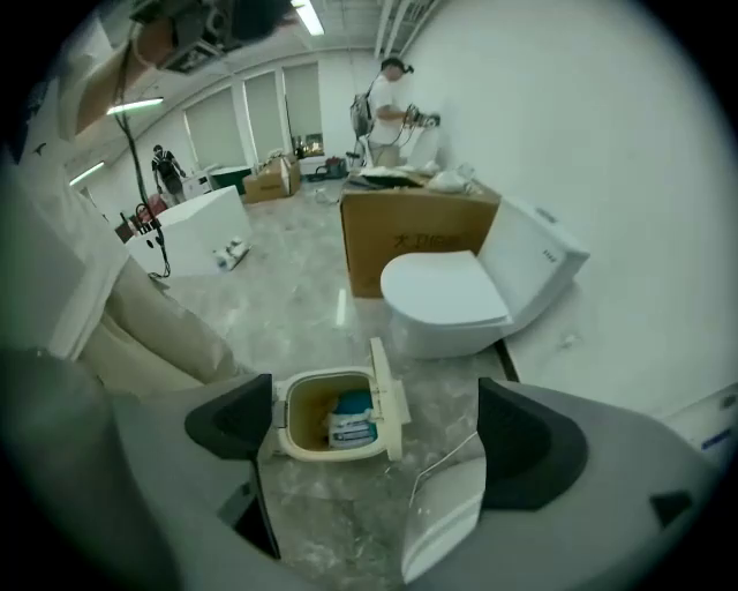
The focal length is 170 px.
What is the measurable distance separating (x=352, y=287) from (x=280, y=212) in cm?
173.5

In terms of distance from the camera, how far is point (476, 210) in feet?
2.113

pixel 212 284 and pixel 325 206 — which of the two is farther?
pixel 325 206

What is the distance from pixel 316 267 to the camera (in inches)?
49.78

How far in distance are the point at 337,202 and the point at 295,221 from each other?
0.659 m

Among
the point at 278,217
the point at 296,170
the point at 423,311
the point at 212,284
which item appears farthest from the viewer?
the point at 296,170

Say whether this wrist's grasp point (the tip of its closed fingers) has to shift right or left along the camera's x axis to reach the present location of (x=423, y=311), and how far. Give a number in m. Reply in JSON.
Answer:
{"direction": "right", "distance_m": 0.171}

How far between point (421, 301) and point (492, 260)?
35.9 centimetres

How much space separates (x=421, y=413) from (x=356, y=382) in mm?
414

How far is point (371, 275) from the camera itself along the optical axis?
3.053ft

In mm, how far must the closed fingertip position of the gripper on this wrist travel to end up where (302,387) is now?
418

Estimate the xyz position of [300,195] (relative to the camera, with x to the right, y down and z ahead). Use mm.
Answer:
(-1083, -1552, 2408)

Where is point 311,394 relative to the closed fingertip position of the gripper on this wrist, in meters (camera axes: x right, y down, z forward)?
(-0.175, 0.260, 0.387)

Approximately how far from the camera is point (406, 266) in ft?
2.134

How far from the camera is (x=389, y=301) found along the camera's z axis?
1.803 ft

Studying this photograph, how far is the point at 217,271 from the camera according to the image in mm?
1226

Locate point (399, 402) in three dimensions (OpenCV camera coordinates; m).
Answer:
(0.071, 0.256, 0.377)

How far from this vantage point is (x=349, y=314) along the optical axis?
3.264 ft

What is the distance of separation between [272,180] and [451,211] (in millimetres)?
2703

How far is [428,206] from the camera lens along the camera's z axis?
647 millimetres

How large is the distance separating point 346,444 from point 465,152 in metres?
1.772

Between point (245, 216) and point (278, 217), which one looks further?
point (278, 217)

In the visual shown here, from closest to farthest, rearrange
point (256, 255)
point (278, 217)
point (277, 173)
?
point (256, 255), point (278, 217), point (277, 173)

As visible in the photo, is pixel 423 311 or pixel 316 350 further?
pixel 316 350

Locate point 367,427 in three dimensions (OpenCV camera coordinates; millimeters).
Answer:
(-9, 479, 542)

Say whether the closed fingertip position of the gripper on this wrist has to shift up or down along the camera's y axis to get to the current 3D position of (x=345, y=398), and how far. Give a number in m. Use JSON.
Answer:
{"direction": "down", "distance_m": 0.350}

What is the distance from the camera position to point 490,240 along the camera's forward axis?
59.9cm
